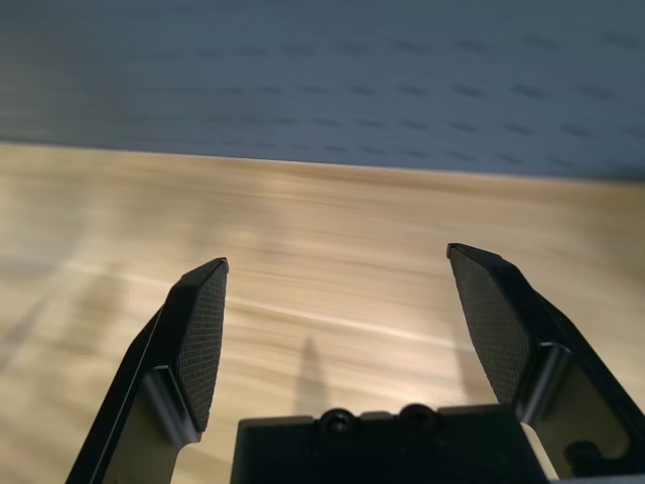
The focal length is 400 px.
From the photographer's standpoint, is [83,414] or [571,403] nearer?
[571,403]

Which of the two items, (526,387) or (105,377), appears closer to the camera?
(526,387)

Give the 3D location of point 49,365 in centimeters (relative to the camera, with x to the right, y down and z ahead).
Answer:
(-17.2, 7.9, 25.2)

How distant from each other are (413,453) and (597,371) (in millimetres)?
39

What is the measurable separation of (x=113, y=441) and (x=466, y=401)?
17.5cm

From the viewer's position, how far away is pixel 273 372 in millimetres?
217

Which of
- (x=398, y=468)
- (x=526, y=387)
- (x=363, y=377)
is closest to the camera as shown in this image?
(x=398, y=468)

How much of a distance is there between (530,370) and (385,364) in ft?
0.430

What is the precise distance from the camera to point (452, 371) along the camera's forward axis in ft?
0.648

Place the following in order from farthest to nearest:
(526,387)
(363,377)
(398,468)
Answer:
(363,377), (526,387), (398,468)

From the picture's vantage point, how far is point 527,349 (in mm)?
81

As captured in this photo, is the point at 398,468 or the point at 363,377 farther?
the point at 363,377

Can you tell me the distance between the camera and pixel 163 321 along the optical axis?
91mm

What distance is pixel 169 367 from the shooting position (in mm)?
79

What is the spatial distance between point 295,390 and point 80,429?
0.133 metres

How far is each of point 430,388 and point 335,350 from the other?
0.172 ft

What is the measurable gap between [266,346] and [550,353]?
0.554ft

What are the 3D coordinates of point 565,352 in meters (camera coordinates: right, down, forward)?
(0.048, 0.021, 0.076)

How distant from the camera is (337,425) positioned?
0.217 ft

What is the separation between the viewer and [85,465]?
2.49 inches

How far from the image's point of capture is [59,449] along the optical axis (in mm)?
228

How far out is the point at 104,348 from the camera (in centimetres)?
24.8

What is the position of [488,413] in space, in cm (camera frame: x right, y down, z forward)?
(2.8, 2.8, 6.5)
